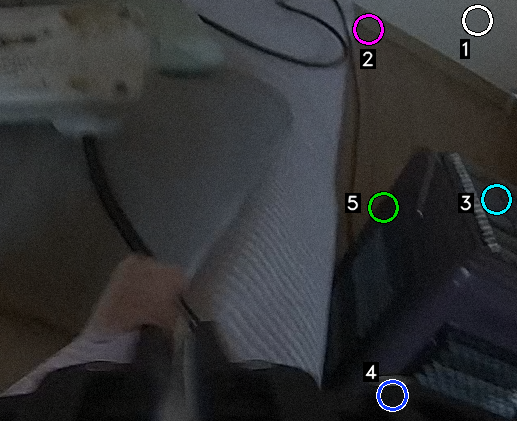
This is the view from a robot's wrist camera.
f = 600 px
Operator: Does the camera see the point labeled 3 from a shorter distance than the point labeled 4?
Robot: no
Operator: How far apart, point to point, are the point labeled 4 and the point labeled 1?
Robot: 3.239 metres
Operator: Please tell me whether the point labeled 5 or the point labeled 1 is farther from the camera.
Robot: the point labeled 1
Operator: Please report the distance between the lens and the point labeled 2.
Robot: 2.952 metres
